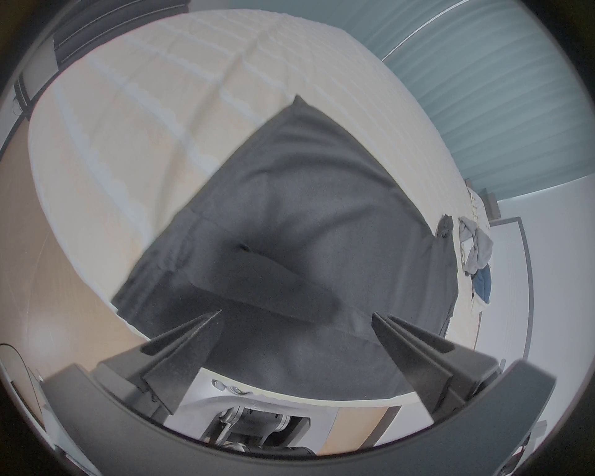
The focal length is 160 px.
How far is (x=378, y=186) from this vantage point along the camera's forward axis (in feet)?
0.672

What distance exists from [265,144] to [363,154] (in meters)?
0.142

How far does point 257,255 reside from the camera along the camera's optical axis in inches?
4.72

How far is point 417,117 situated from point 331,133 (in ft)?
2.305

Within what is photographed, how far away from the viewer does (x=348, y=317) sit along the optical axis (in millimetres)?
143

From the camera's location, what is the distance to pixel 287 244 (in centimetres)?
13.1

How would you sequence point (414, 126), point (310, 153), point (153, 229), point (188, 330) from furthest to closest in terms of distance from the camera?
point (414, 126), point (310, 153), point (153, 229), point (188, 330)

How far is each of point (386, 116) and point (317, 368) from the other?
19.40 inches

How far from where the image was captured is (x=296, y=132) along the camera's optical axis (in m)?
0.159

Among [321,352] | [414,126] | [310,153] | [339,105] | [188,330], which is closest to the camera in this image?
[188,330]

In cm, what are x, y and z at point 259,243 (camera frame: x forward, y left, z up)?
(12.3, 2.9, -0.4)

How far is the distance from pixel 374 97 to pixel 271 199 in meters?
0.426

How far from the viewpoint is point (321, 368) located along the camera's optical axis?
12.4 centimetres

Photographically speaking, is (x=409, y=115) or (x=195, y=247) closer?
(x=195, y=247)

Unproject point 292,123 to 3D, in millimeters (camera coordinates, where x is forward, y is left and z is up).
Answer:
(158, 5, 130)

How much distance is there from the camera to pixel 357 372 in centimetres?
14.1

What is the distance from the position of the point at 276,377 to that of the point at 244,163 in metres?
0.189

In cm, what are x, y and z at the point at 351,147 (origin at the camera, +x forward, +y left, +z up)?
(19.4, -7.5, 12.2)

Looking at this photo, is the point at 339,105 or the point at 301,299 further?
the point at 339,105

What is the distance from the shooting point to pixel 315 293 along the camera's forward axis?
5.26 inches

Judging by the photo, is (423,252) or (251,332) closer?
(251,332)

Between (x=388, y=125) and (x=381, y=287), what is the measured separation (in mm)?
356

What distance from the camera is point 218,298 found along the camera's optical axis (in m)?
0.106
